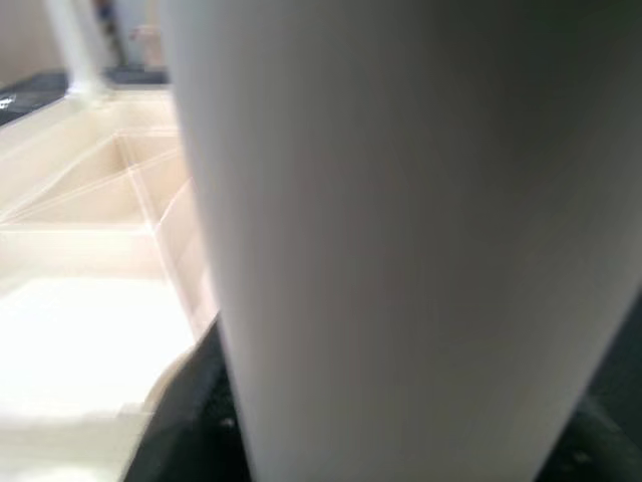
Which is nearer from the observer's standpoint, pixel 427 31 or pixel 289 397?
pixel 427 31

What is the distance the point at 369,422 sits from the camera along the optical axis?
0.203 ft

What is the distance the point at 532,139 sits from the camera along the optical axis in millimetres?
42

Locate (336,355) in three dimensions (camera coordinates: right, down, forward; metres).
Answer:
(0.002, 0.016, 0.056)

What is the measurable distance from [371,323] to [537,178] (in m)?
0.026

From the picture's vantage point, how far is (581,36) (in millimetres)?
39

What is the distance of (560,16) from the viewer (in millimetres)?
38

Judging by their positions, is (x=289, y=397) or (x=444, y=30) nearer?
(x=444, y=30)

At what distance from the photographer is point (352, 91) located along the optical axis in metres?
0.042

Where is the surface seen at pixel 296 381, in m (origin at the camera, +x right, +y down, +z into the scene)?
(-0.004, 0.021, 0.061)

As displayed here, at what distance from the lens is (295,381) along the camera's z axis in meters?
0.061

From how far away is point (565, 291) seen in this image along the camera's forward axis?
51 mm

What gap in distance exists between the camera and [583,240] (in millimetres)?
48

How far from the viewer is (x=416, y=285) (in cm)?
4.9

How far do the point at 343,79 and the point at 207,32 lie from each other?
1.6 cm

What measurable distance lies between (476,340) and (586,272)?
1.6 cm

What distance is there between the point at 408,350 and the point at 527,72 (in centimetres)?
3.5

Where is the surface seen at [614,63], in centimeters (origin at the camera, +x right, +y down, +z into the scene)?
(2.9, -1.7, 4.0)

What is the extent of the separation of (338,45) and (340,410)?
5.0 cm
